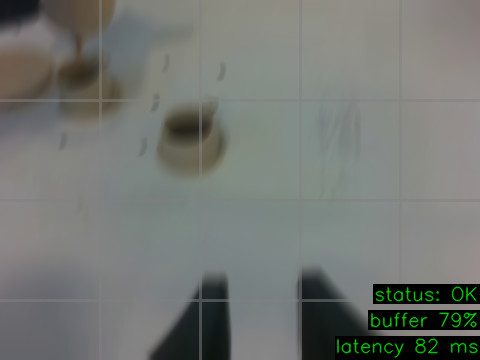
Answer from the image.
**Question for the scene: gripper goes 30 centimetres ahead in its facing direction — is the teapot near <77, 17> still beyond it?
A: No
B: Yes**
B

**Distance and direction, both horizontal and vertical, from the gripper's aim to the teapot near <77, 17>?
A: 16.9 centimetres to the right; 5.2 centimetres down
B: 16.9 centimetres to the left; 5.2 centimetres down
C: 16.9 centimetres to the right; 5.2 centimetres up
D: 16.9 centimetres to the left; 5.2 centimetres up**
D

